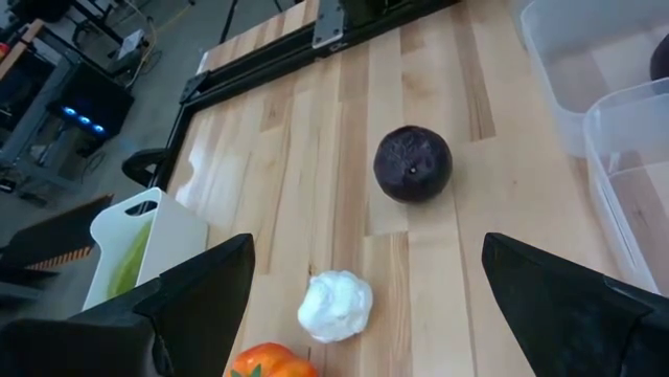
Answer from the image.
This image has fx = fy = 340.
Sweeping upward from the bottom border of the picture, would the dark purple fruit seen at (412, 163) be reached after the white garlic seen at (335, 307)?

yes

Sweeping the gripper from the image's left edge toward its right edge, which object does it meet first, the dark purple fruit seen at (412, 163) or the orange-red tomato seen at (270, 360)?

the orange-red tomato

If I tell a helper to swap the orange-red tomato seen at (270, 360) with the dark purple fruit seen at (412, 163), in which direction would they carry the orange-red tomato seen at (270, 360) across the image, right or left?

right

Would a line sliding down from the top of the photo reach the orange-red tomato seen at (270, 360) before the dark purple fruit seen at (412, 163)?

no

